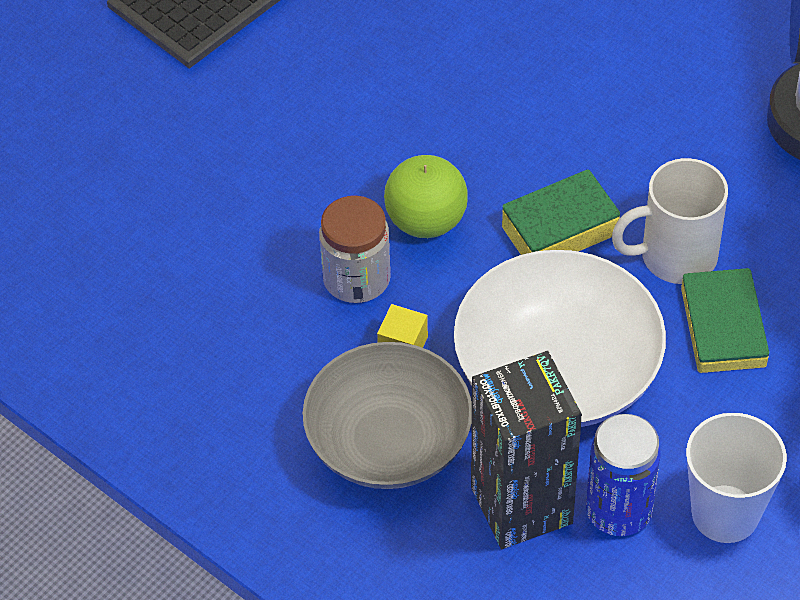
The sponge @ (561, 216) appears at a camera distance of 2.24m.
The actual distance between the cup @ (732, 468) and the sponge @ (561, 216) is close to 0.32m.
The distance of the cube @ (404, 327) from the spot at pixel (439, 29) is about 0.42m.
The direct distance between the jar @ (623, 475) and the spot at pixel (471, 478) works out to 0.17m.
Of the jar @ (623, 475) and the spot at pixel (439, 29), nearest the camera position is the jar @ (623, 475).
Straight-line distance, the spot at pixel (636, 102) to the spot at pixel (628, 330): 0.30m.
